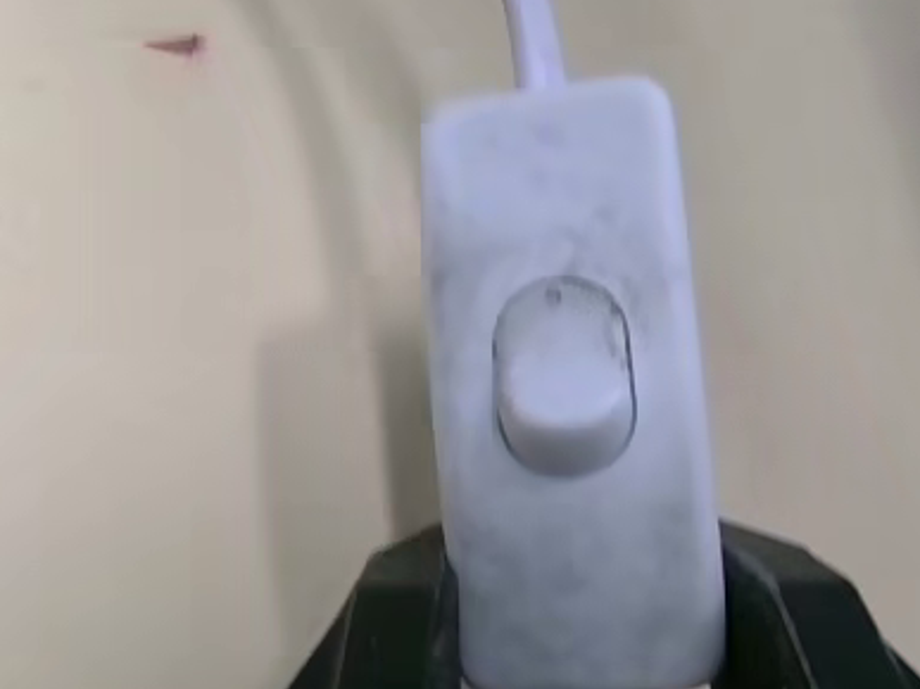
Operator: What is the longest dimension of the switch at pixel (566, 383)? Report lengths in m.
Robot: around 0.017 meters
